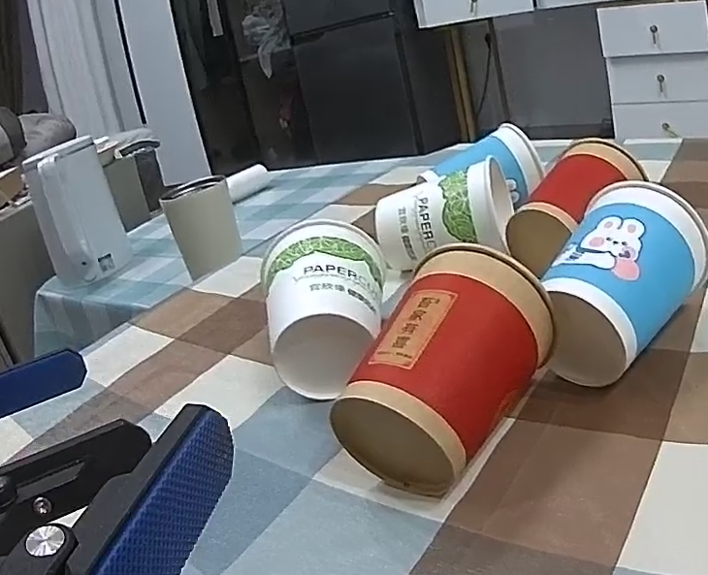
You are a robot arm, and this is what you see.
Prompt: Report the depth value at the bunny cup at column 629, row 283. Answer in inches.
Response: 9.6 inches

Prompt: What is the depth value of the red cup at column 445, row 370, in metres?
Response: 0.220 metres

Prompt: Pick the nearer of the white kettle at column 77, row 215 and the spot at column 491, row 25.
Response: the white kettle at column 77, row 215

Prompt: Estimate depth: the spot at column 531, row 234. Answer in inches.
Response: 14.1 inches

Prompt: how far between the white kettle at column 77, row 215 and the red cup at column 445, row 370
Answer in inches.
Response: 35.7 inches

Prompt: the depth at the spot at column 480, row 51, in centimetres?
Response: 256.1 centimetres

